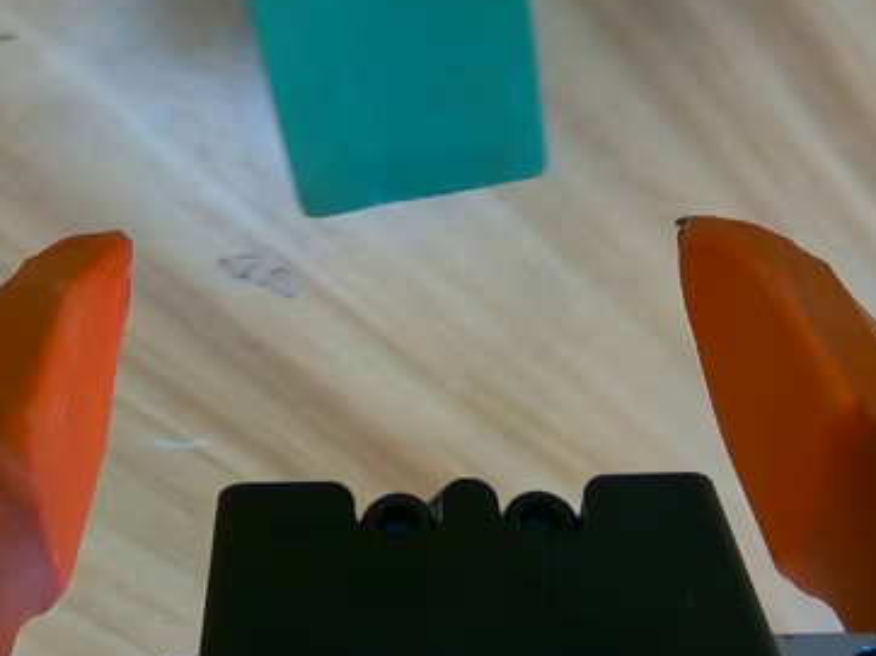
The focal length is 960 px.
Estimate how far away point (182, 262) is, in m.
0.206
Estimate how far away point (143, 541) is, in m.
0.247
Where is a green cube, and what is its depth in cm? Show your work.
Location: (388, 1)
Edges: (269, 73), (530, 22)
Size in the image = √((530 − 269)² + (73 − 22)²) = 266 px
Actual size ≈ 3.9 cm
Distance = focal length × actual size ÷ size in the image = 960 × 3.9 ÷ 266 = 14.1 cm
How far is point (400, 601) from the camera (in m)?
0.070
